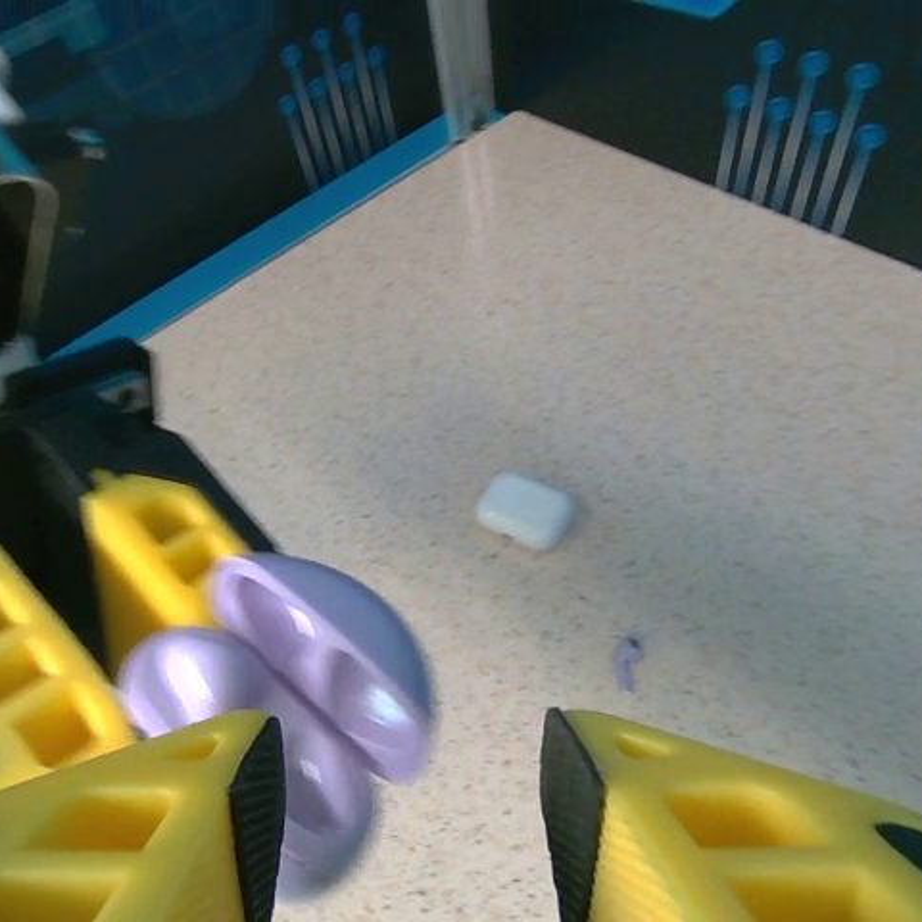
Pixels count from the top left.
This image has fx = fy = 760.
Do I correct left or right to get aligned with the charging case at (314, 652)?

Left.

What depth does the camera see the charging case at (314, 652) at? Roughly is fine.

5 inches.

